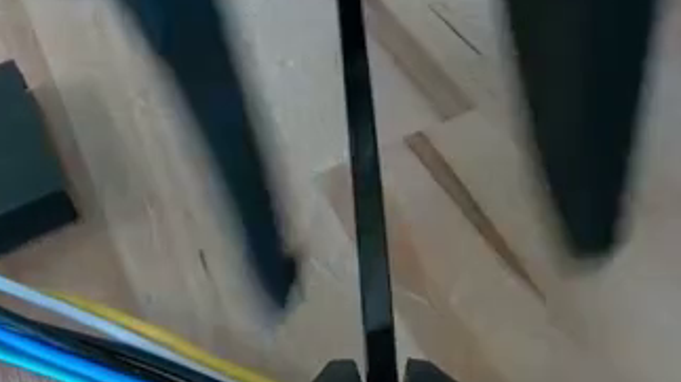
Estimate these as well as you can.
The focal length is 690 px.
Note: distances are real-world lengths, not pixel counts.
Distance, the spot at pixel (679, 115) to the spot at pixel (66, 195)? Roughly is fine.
0.13 m.
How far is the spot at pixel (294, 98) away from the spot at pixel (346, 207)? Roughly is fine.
0.04 m.
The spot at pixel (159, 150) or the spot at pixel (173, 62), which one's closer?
The spot at pixel (173, 62).
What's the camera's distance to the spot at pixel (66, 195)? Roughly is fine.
0.14 m.
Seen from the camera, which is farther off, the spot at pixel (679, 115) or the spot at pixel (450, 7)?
The spot at pixel (450, 7).
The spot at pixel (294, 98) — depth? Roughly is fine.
0.16 m.
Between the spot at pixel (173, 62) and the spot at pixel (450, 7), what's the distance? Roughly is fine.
0.11 m.
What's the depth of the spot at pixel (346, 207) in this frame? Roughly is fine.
0.14 m.
